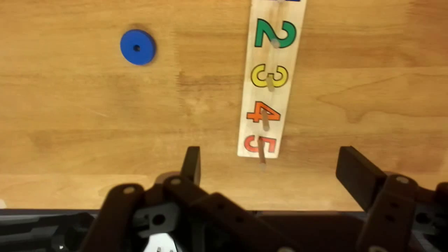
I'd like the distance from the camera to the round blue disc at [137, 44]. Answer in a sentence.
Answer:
The camera is 28cm from the round blue disc at [137, 44].
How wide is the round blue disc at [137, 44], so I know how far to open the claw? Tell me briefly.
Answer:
The round blue disc at [137, 44]: about 4cm.
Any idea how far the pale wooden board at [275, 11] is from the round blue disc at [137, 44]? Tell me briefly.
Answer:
Around 15cm.
